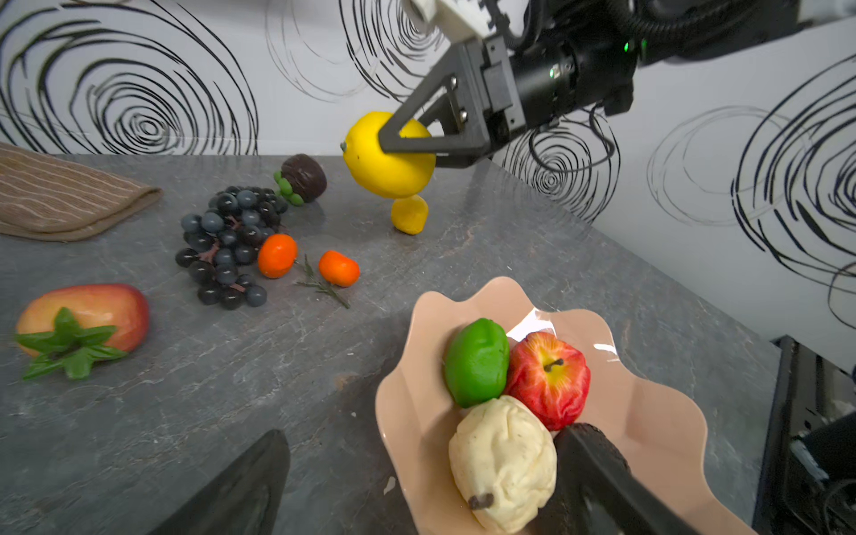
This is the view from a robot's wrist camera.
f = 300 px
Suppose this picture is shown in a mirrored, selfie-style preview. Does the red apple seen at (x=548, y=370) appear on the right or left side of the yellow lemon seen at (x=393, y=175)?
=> Left
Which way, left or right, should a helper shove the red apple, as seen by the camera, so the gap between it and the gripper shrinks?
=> Left
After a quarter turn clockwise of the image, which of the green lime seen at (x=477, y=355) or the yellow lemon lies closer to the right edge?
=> The yellow lemon
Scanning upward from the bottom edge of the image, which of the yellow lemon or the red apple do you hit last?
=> The yellow lemon
